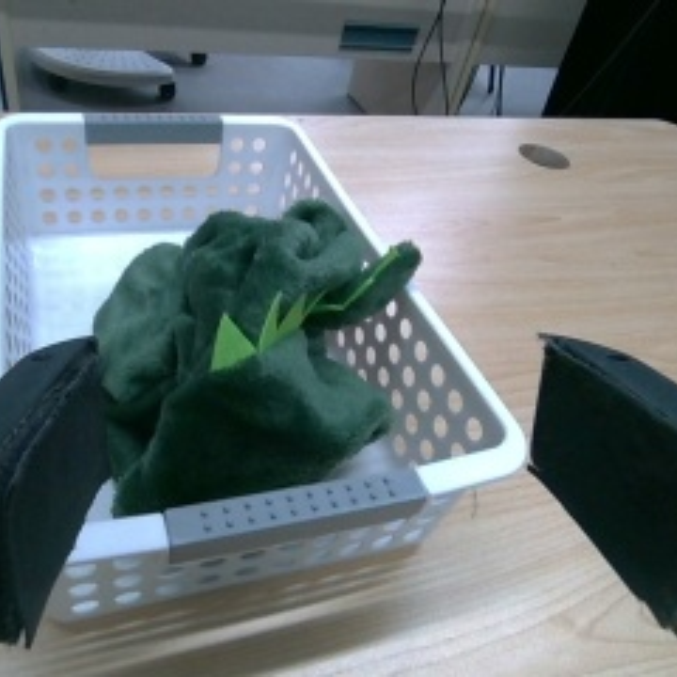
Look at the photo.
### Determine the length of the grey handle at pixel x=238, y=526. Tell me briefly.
About 0.079 m, I think.

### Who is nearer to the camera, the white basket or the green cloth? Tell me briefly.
That's the green cloth.

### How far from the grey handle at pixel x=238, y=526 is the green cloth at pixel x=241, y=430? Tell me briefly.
Somewhere around 0.030 m.

